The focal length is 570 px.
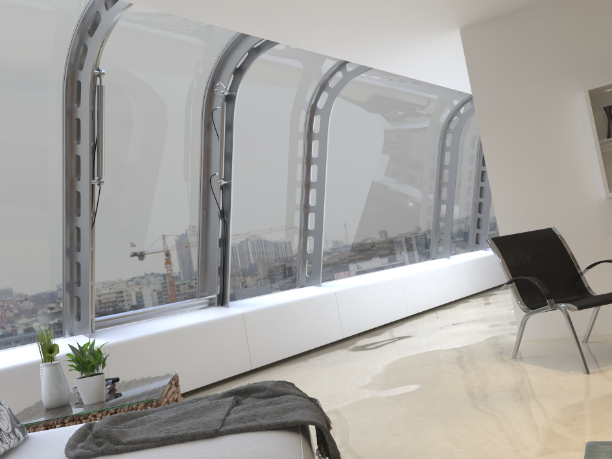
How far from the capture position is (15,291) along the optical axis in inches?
179

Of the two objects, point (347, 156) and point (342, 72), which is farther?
point (347, 156)

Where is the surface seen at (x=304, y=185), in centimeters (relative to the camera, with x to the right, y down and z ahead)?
(-2, -54, 708)

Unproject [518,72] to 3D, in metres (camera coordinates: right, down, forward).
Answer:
(1.88, -1.39, 5.12)

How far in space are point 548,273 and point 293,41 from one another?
2831 millimetres

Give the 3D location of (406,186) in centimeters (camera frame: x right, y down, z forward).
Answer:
(156, -67, 900)

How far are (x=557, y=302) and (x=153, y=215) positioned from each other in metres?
3.59

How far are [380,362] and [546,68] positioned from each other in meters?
2.98

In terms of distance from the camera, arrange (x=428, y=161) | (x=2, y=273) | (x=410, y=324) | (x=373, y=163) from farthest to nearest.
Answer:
(x=428, y=161) → (x=373, y=163) → (x=410, y=324) → (x=2, y=273)

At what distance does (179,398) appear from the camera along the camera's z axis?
3718 millimetres

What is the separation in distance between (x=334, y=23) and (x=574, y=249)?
2.78m

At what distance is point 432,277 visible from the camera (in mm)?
8786

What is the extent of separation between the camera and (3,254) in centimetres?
445

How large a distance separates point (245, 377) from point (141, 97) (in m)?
2.85

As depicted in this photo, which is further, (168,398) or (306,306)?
(306,306)

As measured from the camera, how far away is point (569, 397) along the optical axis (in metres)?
3.26

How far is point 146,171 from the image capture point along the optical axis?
5364mm

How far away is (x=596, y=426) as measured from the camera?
2.73m

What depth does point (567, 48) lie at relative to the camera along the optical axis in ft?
16.2

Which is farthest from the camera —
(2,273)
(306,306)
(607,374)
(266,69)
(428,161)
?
(428,161)

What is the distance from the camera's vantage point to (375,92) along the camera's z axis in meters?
7.69

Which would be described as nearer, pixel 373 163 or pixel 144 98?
pixel 144 98

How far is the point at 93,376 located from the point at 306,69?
14.3 feet
